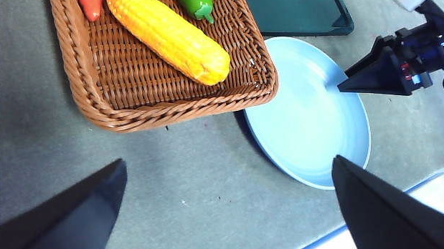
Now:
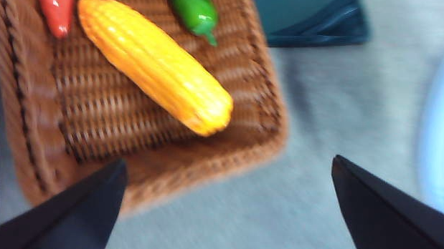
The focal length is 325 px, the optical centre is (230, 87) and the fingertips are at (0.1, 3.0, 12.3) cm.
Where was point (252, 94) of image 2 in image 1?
[247, 59]
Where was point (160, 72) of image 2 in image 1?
[173, 35]
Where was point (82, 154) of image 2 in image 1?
[116, 105]
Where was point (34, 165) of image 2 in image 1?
[85, 89]
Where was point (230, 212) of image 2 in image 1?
[239, 162]
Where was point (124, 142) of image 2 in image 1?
[148, 98]
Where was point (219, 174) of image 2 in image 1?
[224, 111]
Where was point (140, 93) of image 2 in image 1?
[158, 63]
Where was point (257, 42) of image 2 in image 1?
[246, 18]
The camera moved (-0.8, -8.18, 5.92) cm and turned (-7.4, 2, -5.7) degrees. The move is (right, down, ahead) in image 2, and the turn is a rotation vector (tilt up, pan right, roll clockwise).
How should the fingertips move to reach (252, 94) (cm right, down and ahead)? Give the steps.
Same point in image 1: (247, 59)
Lens distortion: small
With the camera's turn undone = (247, 59) rotated by (7.4, -2, 5.7) degrees = (241, 17)
Disparity in y = 17 - 94 = -77 px
Pixels from centre = 17 - 87 = -70 px
Depth = (focal length * move down - pixels from centre * move ahead) / disparity = (325 * (-8.18) - (-70) * 5.92) / (-77) = (-2658.5 - (-414.4)) / (-77) = -2244.1 / (-77) = 29.1 cm
Right of the camera = (x - centre x) * depth / focal length = (252 - 230) * 29.1 / 325 = 2.0 cm
Down from the camera = (y - centre y) * depth / focal length = (94 - 87) * 29.1 / 325 = 0.6 cm
Offset = (right, down, depth) - fingertips = (2.0, 0.6, 29.1) - (0.1, 3.0, 12.3) = (1.9, -2.4, 16.8) cm
Between the fingers? no
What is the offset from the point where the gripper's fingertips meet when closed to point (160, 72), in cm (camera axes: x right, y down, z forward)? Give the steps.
Same point in image 1: (173, 35)
Lens distortion: small
With the camera's turn undone = (173, 35) rotated by (7.4, -2, 5.7) degrees = (167, -16)
Disparity in y = -16 - 72 = -88 px
Pixels from centre = -16 - 87 = -103 px
Depth = (focal length * move down - pixels from centre * move ahead) / disparity = (325 * (-8.18) - (-103) * 5.92) / (-88) = (-2658.5 - (-609.76)) / (-88) = -2048.74 / (-88) = 23.3 cm
Right of the camera = (x - centre x) * depth / focal length = (160 - 230) * 23.3 / 325 = -5.0 cm
Down from the camera = (y - centre y) * depth / focal length = (72 - 87) * 23.3 / 325 = -1.1 cm
Offset = (right, down, depth) - fingertips = (-5.0, -1.1, 23.3) - (0.1, 3.0, 12.3) = (-5.1, -4.1, 11.0) cm
Between the fingers? no
